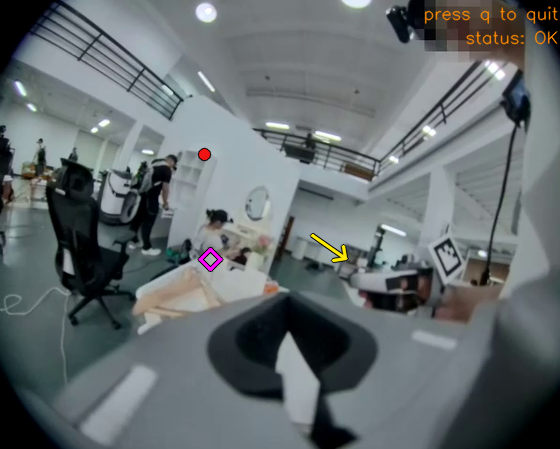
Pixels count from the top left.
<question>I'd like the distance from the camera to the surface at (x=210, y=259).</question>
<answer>0.5 m or so.</answer>
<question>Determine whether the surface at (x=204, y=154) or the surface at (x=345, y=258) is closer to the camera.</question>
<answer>The surface at (x=204, y=154), I think.</answer>
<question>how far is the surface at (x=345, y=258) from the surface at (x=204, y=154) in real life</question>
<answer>Close to 4.9 m.</answer>
